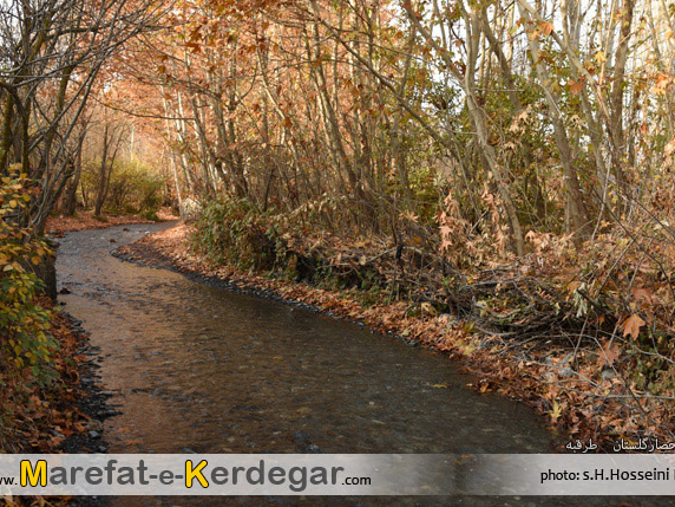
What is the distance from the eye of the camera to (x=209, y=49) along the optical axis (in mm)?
14778

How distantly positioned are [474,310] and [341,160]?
15.1 ft

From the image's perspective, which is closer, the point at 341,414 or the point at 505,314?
the point at 341,414

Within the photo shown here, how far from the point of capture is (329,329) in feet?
30.9

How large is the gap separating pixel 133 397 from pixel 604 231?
6765 mm

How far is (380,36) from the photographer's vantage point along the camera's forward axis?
10.2m

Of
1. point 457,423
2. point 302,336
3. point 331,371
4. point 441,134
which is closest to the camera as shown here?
point 457,423

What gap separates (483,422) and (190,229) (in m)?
12.8

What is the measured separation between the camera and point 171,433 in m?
5.26

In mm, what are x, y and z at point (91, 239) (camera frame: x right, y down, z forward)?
(-9124, -526, 21412)

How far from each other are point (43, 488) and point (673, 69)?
10.1m

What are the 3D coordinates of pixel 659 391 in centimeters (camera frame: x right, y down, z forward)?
(300, 129, 526)

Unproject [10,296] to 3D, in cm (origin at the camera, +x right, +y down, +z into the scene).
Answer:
(-269, 35, 476)

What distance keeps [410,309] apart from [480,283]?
6.05 feet

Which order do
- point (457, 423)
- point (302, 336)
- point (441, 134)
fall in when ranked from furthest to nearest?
point (441, 134) → point (302, 336) → point (457, 423)

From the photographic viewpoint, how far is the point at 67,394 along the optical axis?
5.88 metres

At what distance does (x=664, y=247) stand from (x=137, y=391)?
5.65m

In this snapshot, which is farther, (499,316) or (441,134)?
(441,134)

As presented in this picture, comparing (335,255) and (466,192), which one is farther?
(335,255)

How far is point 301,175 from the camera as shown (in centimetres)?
1273

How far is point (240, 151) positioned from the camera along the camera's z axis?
1366 cm

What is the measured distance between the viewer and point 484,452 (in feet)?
16.7

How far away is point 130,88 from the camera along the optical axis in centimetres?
2291
